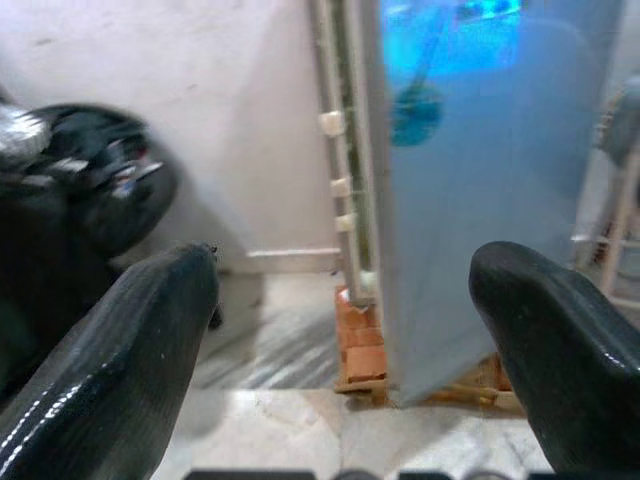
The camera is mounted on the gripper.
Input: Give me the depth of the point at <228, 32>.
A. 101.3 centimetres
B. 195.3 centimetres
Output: A
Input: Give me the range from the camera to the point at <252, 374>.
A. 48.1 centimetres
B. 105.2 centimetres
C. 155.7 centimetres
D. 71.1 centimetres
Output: B
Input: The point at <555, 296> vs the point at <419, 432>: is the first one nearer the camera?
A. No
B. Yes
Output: B
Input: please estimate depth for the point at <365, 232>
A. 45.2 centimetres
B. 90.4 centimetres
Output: B
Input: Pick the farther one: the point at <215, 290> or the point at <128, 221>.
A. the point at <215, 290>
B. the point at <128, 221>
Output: B
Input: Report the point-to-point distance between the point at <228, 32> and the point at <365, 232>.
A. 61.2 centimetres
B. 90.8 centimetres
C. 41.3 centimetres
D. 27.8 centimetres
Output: A
